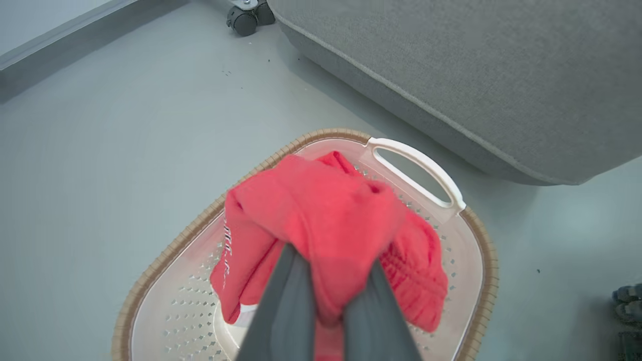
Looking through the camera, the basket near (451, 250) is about 26.8 cm away.
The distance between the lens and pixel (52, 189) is 38.4 cm.
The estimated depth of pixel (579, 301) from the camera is 35.0 cm.
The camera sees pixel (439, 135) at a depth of 38.0 cm.
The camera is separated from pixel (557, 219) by 40.4 cm.
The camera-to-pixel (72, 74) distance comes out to 49.0 cm.
